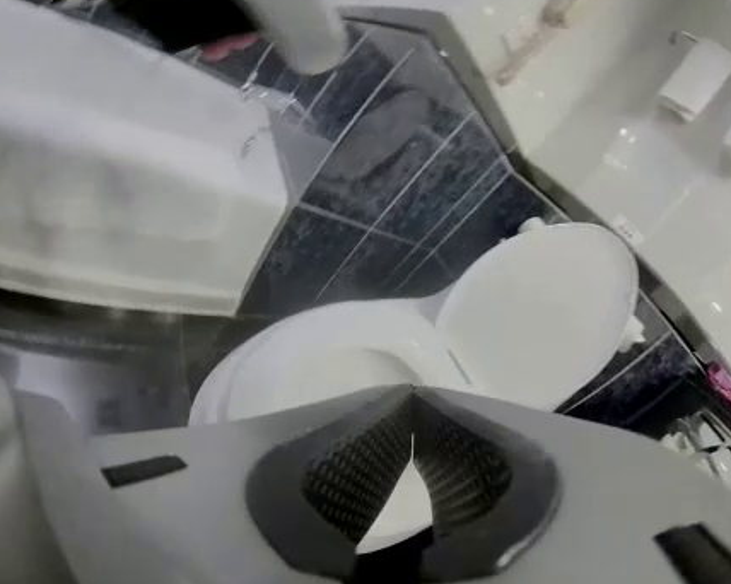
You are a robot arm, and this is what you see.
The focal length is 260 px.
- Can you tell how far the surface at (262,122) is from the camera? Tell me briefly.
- The distance between the lens and the surface at (262,122) is 793mm.
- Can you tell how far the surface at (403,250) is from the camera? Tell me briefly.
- The distance between the lens and the surface at (403,250) is 854mm.
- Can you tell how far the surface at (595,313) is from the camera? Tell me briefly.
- The distance between the lens and the surface at (595,313) is 405mm.
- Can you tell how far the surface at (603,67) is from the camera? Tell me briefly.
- The distance between the lens and the surface at (603,67) is 416mm.
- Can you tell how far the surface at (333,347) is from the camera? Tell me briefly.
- The distance between the lens and the surface at (333,347) is 421mm.
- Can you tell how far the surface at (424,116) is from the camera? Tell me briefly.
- The distance between the lens and the surface at (424,116) is 460mm.
